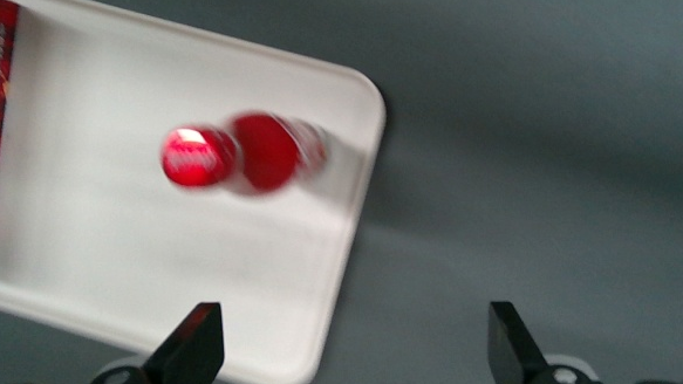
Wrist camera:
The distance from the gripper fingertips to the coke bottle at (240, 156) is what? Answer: 9.9 cm
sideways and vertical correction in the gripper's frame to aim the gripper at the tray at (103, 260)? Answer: left: 22.3 cm, down: 6.3 cm
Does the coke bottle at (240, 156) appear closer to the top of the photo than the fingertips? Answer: yes
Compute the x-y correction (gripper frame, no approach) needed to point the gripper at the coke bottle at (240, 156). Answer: left: 5.7 cm, up: 4.4 cm
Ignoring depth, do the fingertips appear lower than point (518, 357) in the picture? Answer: no
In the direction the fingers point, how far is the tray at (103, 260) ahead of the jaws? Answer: 21.4 cm
